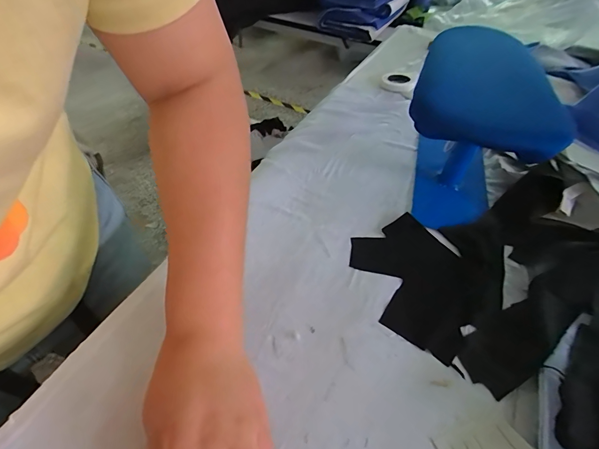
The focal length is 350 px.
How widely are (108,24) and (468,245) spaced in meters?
0.366

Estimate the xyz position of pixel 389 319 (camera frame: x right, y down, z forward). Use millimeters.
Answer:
(80, 85, 315)

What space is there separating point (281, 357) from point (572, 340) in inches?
9.30

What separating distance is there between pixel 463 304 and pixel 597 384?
4.20 inches

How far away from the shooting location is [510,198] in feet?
1.334

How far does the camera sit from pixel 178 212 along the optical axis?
0.266 m

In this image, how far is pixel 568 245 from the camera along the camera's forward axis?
351mm

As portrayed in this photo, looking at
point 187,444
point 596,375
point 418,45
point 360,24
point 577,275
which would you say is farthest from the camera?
point 360,24

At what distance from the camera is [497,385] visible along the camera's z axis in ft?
0.904

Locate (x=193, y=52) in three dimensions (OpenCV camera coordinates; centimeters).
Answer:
(-7.5, -12.1, 25.0)

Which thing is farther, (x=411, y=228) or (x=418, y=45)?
(x=418, y=45)

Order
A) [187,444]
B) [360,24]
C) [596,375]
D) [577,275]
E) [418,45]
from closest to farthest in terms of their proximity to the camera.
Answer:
1. [187,444]
2. [596,375]
3. [577,275]
4. [418,45]
5. [360,24]

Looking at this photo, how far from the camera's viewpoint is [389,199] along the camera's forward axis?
1.393 ft

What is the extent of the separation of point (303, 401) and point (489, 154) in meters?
0.405

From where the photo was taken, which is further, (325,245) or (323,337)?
(325,245)

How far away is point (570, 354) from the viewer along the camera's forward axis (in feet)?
0.912

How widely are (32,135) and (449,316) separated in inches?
13.31

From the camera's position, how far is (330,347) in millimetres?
301

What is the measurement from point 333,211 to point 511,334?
211 mm

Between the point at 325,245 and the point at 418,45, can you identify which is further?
the point at 418,45

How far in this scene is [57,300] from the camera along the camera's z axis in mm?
345

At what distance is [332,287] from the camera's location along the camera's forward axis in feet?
1.112

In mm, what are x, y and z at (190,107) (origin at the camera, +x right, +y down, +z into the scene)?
(-81, -87, 261)
